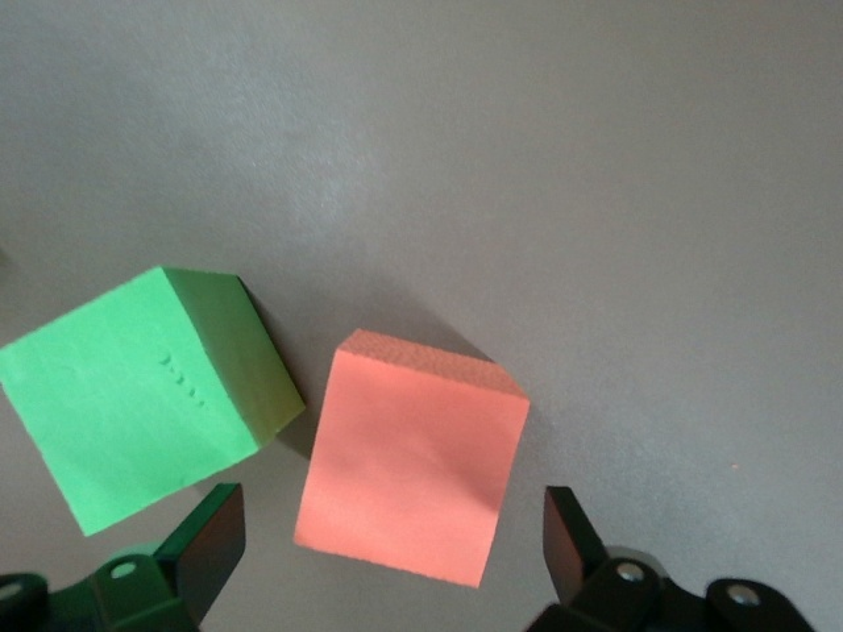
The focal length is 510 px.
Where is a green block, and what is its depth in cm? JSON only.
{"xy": [156, 385], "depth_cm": 15.1}
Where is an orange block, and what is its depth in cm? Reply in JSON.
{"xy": [423, 421], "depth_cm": 15.2}
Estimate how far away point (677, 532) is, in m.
0.22
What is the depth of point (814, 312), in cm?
21.3
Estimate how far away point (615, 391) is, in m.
0.21
